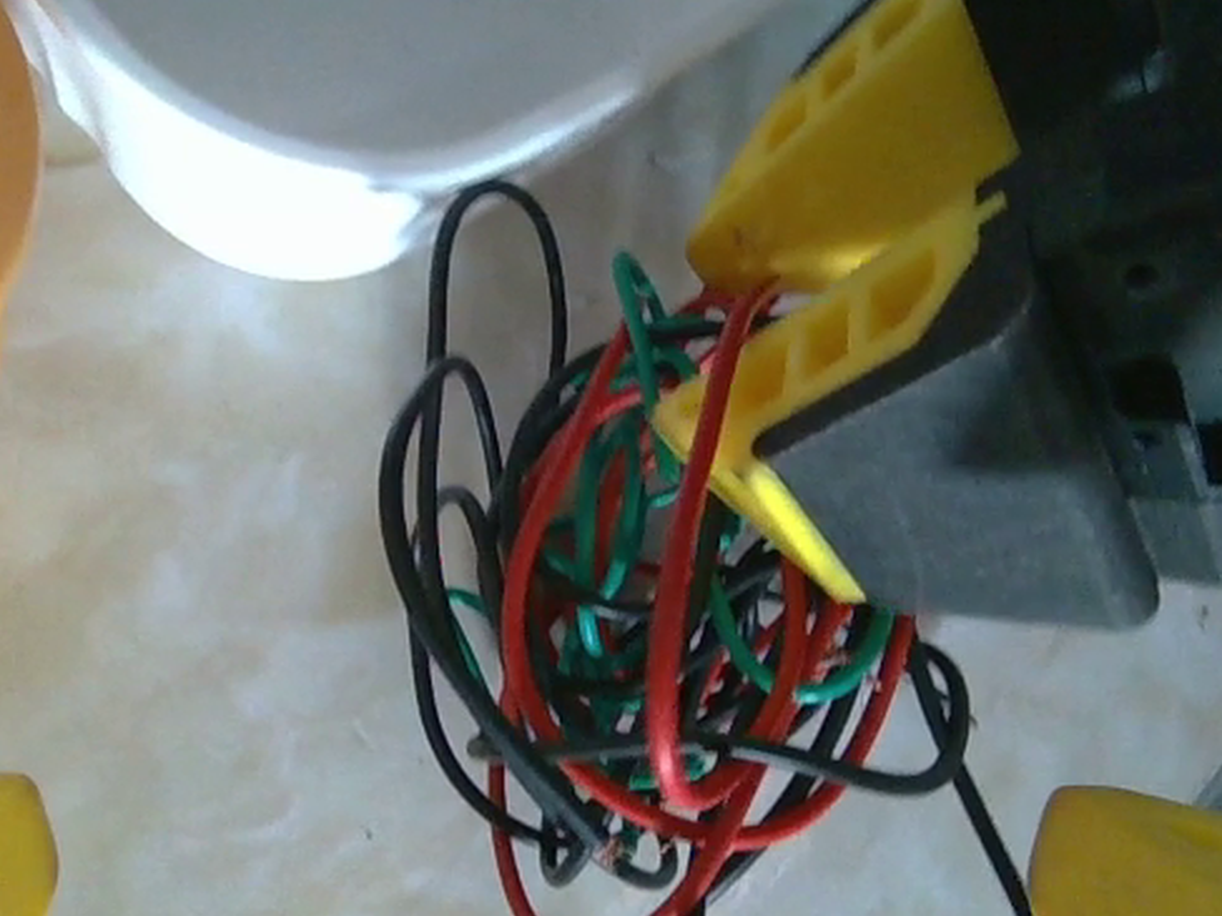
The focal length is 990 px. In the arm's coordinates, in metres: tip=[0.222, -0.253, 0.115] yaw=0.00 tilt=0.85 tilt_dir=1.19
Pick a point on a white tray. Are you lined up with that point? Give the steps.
White tray: pixel (375, 63)
Spot straight below the gripper: (328, 812)
Offset right in the image: about -0.001 m
Offset up in the image: about 0.162 m
Image right, in the arm's axes = (cos(yaw), sin(yaw)) = (cos(0.00), sin(0.00)) = (1.000, 0.000)
Image up, in the arm's axes = (-sin(yaw), cos(yaw)) = (0.000, 1.000)
Move = offset right * image right + offset up * image up = -0.001 * (1.000, 0.000) + 0.162 * (0.000, 1.000) = (-0.001, 0.162) m
New position = tip + move = (0.222, -0.253) + (-0.001, 0.162) = (0.221, -0.091) m
Length of the move = sqrt((-0.001)^2 + 0.162^2) = 0.162 m
Lined up (within 0.02 m)? 0.162 >= 0.02, so no
